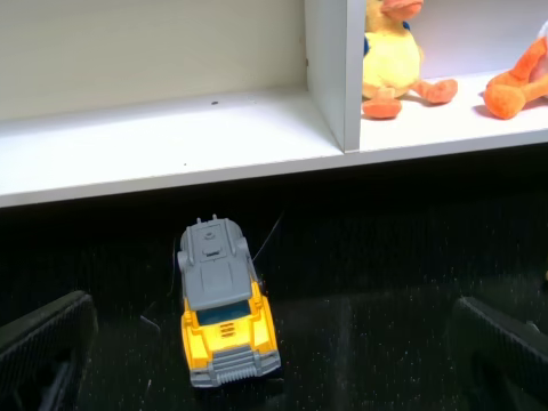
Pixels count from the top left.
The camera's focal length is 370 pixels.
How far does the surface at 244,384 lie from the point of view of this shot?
about 24.3 centimeters

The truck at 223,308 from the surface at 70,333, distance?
about 14.2 centimeters

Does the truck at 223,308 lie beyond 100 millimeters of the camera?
yes

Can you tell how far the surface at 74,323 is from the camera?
about 8.9 centimeters

